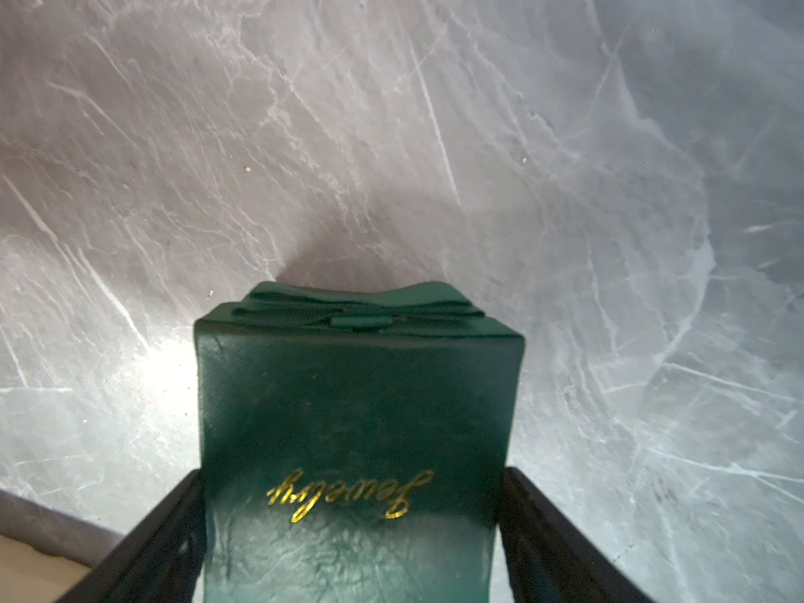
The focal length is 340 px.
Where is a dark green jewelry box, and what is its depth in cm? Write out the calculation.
Pixel: (360, 390)
Endpoints: (201, 442), (507, 442)
Size in the image = 507 − 201 = 306 px
Physical size ≈ 8.1 cm
Depth = focal length × physical size / size in the image = 340 × 8.1 / 306 = 9.0 cm
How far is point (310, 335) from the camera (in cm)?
8.5
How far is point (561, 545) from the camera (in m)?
0.068
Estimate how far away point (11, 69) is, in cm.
13.7
